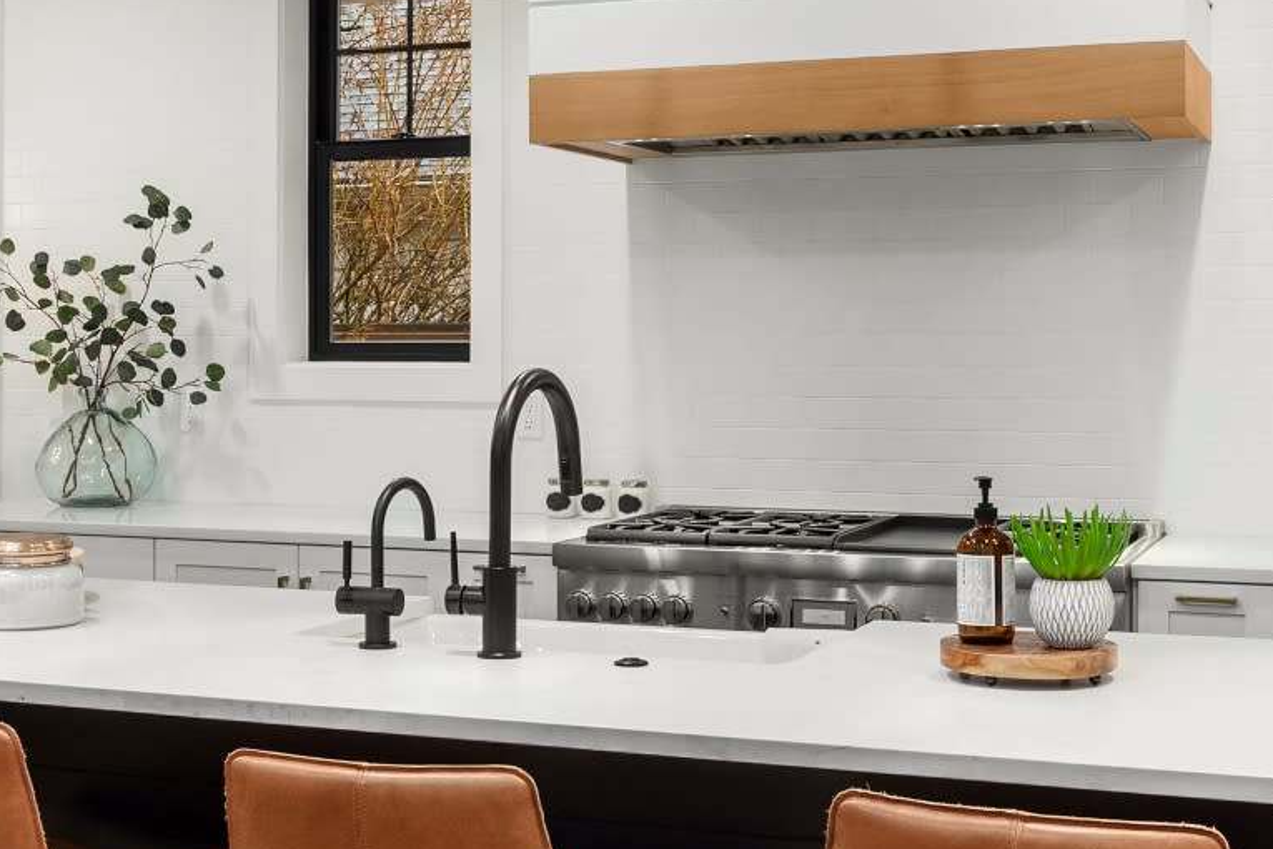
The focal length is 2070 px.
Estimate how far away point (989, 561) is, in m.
2.64
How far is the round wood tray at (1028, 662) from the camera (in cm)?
253.9
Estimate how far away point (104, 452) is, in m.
5.51
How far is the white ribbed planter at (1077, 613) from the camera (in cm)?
259.8
